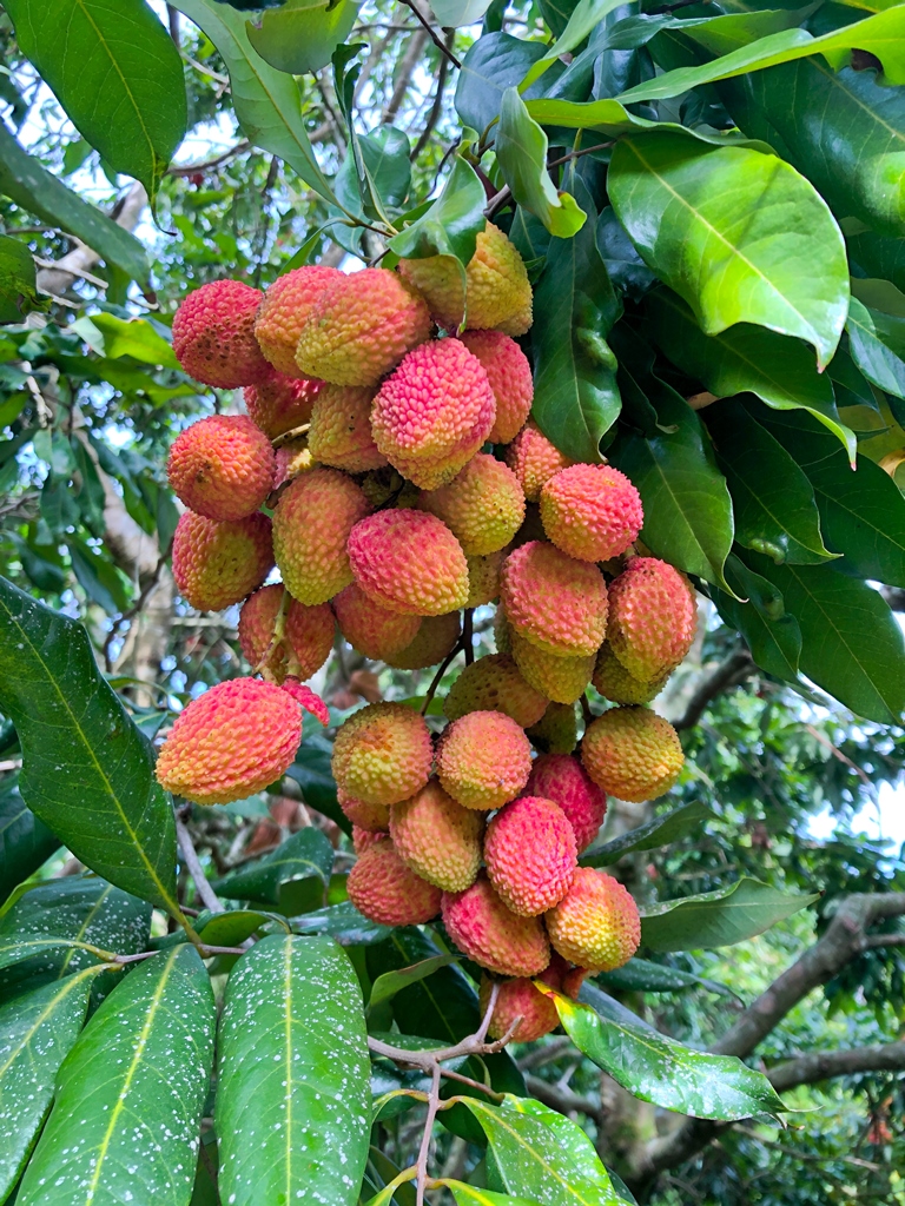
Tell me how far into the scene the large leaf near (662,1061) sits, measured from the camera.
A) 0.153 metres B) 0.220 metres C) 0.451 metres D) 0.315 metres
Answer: D) 0.315 metres
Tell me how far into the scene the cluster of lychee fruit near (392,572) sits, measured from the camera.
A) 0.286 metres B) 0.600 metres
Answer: A) 0.286 metres
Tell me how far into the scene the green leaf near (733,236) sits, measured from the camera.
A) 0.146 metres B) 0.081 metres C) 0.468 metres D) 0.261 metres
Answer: D) 0.261 metres
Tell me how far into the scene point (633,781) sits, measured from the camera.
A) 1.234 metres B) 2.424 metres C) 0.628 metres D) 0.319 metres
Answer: D) 0.319 metres
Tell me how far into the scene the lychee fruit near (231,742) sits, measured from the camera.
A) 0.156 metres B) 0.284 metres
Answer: B) 0.284 metres
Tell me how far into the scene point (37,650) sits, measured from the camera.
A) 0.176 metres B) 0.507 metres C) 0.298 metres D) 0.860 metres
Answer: C) 0.298 metres
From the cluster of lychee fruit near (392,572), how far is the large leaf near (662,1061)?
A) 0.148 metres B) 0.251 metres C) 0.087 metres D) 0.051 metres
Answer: A) 0.148 metres
